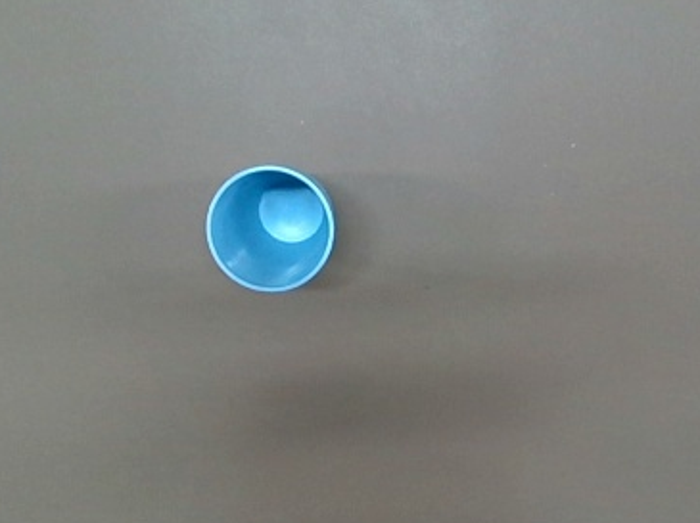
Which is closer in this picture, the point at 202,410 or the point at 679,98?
the point at 679,98

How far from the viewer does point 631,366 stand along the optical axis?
57.2 centimetres

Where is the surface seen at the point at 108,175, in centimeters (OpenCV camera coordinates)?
(-17.6, -6.3, 56.5)

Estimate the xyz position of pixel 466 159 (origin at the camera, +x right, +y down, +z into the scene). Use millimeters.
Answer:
(87, -75, 549)

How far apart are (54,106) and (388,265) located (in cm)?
26.7

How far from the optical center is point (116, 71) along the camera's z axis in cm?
54.8

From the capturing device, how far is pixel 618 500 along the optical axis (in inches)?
23.40

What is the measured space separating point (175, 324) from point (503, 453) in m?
0.279

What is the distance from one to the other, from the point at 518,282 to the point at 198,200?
0.819ft

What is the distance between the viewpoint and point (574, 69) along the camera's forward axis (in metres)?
0.530

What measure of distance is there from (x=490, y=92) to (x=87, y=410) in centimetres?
39.8

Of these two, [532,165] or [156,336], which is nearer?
[532,165]

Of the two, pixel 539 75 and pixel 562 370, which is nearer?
pixel 539 75

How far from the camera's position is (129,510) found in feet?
2.034

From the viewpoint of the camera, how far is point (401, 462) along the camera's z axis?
598 mm

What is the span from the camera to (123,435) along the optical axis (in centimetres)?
60.7

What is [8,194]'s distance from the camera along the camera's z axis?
571 millimetres

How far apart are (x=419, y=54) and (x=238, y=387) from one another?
0.952 feet

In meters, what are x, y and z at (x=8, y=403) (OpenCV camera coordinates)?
(-0.268, 0.112, 0.606)

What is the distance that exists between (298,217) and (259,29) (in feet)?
0.446

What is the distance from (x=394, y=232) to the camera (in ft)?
1.846
